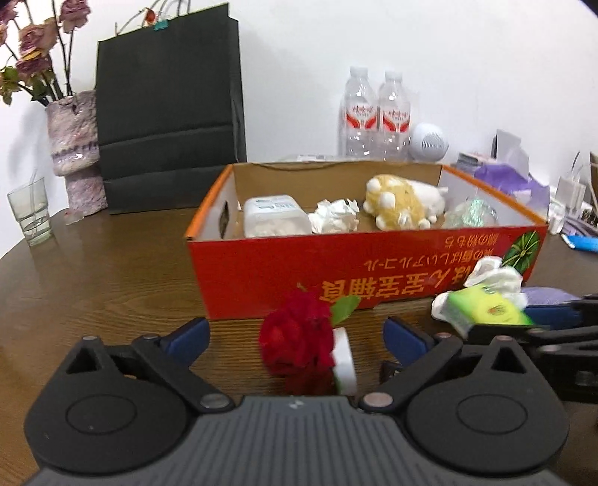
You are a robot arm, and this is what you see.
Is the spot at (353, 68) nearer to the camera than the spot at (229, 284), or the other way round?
The spot at (229, 284) is in front.
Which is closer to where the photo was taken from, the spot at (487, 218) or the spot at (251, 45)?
Looks like the spot at (487, 218).
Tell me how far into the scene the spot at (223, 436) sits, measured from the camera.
Around 4.6 centimetres.
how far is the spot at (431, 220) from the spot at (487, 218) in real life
I'd say 10.9 centimetres.
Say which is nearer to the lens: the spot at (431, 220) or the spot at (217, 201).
The spot at (217, 201) is nearer.
